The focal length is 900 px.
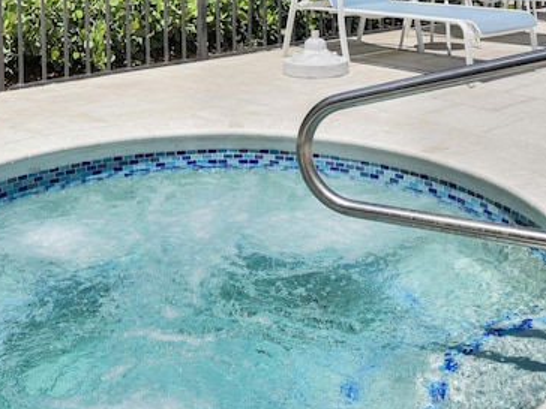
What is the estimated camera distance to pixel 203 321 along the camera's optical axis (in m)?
3.14

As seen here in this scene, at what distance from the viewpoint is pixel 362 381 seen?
271cm

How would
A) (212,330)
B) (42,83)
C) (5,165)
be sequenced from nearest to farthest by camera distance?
(212,330)
(5,165)
(42,83)

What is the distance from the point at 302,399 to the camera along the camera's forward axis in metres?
2.61

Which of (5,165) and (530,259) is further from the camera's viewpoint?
(5,165)

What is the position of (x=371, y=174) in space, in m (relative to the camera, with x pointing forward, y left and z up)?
(4.41, -0.48, 0.15)

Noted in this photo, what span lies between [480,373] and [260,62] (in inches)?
184

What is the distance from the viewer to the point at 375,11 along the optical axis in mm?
6510

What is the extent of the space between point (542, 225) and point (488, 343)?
757mm

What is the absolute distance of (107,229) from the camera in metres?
3.97

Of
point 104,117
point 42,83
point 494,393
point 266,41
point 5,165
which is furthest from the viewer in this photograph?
point 266,41

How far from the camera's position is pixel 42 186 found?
4304 mm

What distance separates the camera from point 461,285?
335 cm

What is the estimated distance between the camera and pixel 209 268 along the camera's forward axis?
3.58 meters

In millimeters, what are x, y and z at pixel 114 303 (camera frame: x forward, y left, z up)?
(3290, 573, -357)

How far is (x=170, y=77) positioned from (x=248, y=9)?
1.23m

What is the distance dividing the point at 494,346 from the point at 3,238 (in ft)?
6.87

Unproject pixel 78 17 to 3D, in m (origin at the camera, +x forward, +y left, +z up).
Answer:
(6.43, 1.40, 1.35)

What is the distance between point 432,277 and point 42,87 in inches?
140

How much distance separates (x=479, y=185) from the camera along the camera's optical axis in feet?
12.9

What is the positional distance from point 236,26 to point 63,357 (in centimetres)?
497

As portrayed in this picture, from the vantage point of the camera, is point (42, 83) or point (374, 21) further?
point (374, 21)
